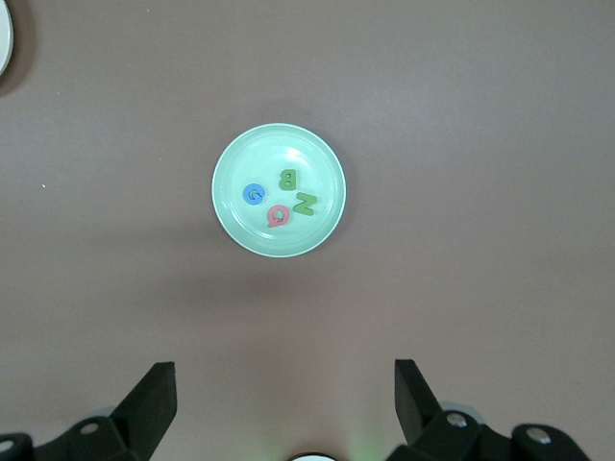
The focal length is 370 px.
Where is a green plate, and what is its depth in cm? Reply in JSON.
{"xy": [279, 184], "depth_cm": 56.9}
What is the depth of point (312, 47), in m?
0.54
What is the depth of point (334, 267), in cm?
59.5
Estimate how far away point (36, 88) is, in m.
0.56
